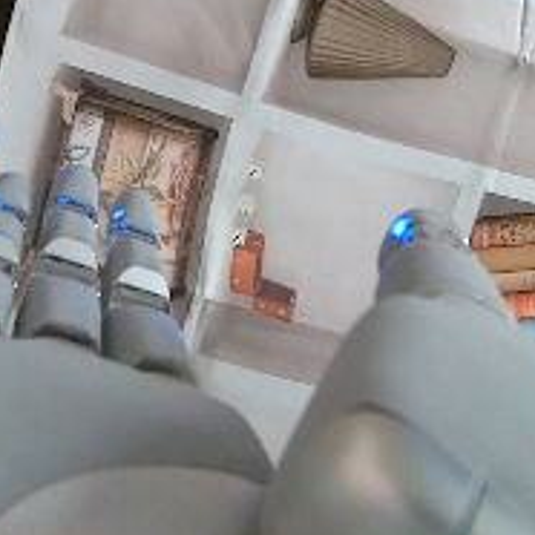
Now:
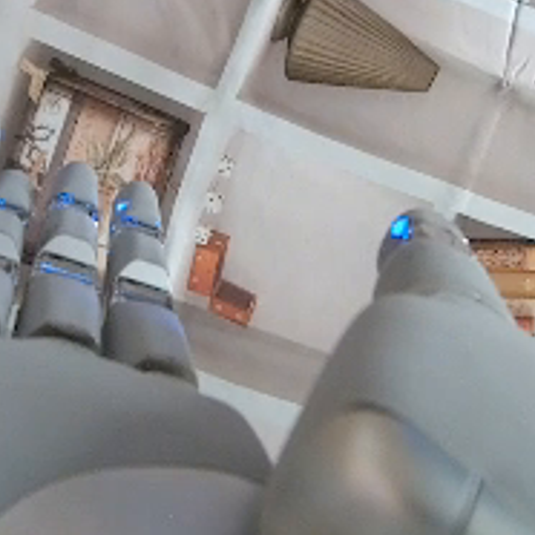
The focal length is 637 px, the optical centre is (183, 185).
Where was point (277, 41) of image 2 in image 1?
[296, 42]
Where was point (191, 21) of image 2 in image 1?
[212, 31]
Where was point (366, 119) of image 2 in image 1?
[389, 109]
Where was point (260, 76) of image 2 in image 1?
[282, 77]
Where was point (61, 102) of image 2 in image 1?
[94, 121]
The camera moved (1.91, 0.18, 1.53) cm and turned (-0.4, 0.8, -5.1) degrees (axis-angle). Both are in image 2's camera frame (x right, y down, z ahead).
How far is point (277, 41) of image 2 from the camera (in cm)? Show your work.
Same point in image 1: (296, 42)
Lens distortion: small, but non-square pixels can throw off triangulation
Depth ≈ 48.7 cm
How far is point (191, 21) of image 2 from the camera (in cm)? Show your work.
Same point in image 1: (212, 31)
Lens distortion: small, but non-square pixels can throw off triangulation
Depth ≈ 47.7 cm
